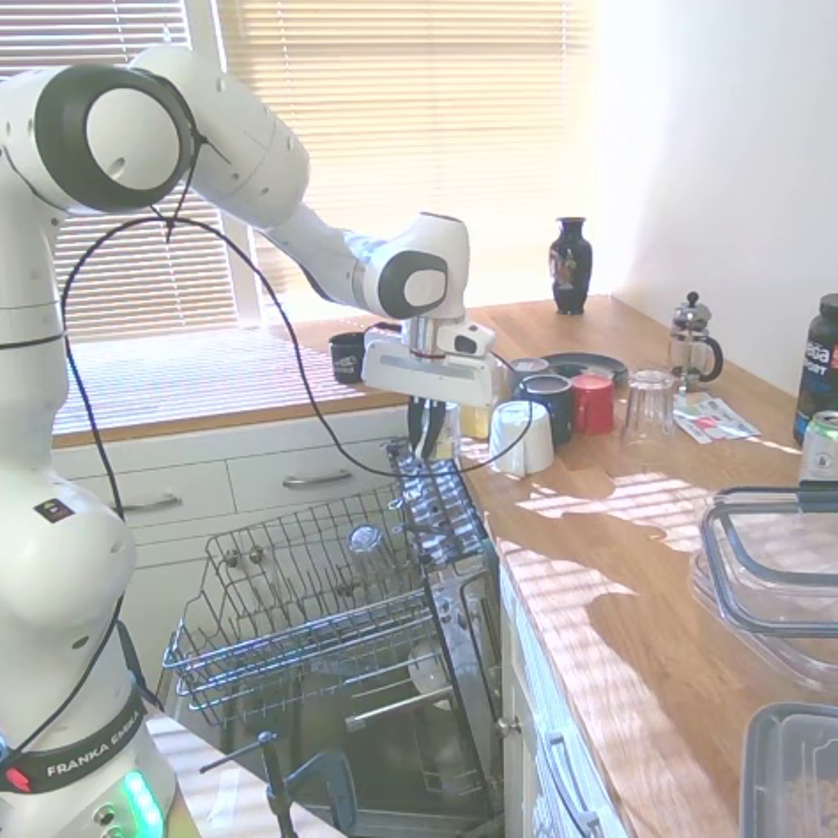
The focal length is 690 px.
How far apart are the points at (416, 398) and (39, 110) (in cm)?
60.5
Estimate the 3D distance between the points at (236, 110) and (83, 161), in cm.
17.3
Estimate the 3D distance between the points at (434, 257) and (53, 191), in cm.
44.1
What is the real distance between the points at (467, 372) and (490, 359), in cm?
3.6
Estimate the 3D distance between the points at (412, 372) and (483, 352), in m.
0.116
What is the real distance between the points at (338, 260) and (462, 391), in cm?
24.6
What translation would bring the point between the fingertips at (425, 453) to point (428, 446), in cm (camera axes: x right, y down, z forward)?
0.6, -1.2, -1.9
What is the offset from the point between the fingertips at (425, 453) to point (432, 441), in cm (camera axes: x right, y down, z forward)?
1.1, -2.0, -2.4
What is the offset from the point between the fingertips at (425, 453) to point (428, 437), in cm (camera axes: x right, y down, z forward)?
0.6, -2.5, -2.4
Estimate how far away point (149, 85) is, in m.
0.503
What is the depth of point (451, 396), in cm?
97.4
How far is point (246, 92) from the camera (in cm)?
62.9
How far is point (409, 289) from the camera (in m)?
0.836
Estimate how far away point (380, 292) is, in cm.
82.7
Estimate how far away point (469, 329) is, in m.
0.943
